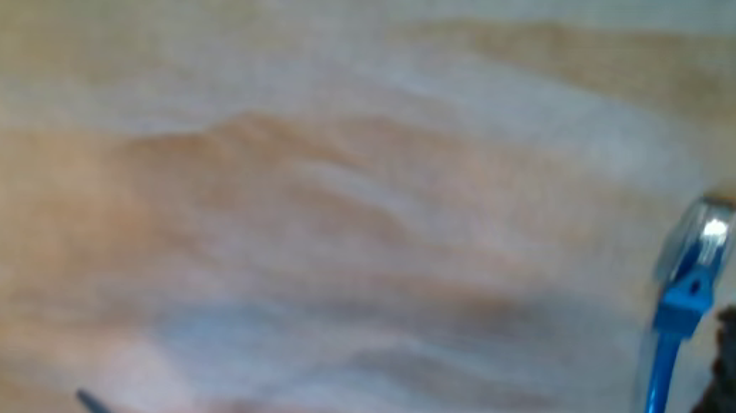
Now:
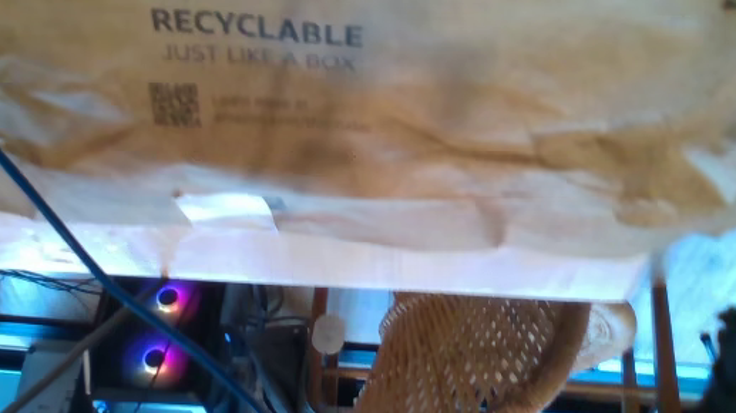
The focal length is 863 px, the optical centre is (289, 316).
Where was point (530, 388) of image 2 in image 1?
out of view
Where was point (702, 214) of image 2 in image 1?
out of view
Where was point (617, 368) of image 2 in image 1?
out of view
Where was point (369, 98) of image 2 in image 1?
out of view
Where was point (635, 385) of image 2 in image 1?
out of view
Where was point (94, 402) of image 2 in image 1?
out of view
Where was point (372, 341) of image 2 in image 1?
out of view
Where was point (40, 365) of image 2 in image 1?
out of view
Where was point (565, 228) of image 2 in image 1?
out of view
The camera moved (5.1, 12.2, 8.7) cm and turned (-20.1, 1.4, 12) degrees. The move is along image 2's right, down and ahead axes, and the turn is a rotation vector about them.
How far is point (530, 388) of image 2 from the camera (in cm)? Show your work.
Match in image 1: out of view, so can't triangulate
Estimated depth ≈ 118.6 cm
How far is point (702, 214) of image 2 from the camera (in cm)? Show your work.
Match in image 1: out of view, so can't triangulate
Estimated depth ≈ 41.9 cm
